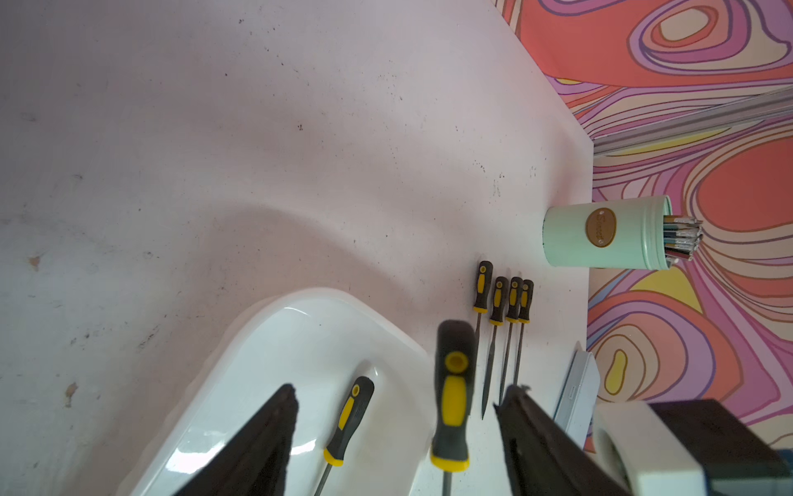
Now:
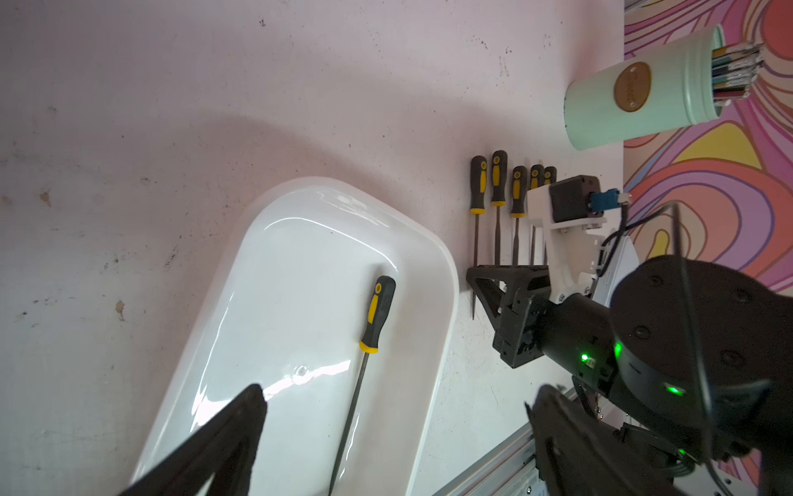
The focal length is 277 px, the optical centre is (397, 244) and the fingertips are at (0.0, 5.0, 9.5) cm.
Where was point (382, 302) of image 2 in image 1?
[357, 407]
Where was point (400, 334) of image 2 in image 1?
[370, 445]
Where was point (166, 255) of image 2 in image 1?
[144, 334]
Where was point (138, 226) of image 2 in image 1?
[124, 301]
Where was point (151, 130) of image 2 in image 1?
[170, 207]
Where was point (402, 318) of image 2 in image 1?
[374, 426]
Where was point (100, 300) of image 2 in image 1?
[52, 381]
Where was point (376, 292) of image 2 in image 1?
[353, 394]
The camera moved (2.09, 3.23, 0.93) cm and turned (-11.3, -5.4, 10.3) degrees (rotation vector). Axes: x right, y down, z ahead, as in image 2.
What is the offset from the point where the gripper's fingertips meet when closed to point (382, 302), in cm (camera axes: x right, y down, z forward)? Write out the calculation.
Same point in image 1: (357, 407)
Lens distortion: small, but non-square pixels can throw off triangulation
Depth by eye ≈ 23.3 cm
Right of the camera ≈ -1.3 cm
Down from the camera ≈ 4.6 cm
Offset = (right, down, depth) - fingertips = (-1.3, 4.6, 23.3) - (0.0, 5.0, 9.5) = (-1.3, -0.4, 13.8) cm
Would the fingertips close on that exact spot? no
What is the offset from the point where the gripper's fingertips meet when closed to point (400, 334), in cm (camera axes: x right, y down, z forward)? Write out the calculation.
Same point in image 1: (370, 445)
Lens distortion: small, but non-square pixels can throw off triangulation
Depth by eye ≈ 25.6 cm
Right of the camera ≈ 0.3 cm
Down from the camera ≈ 7.8 cm
Offset = (right, down, depth) - fingertips = (0.3, 7.8, 25.6) - (0.0, 5.0, 9.5) = (0.3, 2.8, 16.1) cm
Would the fingertips close on that exact spot? no
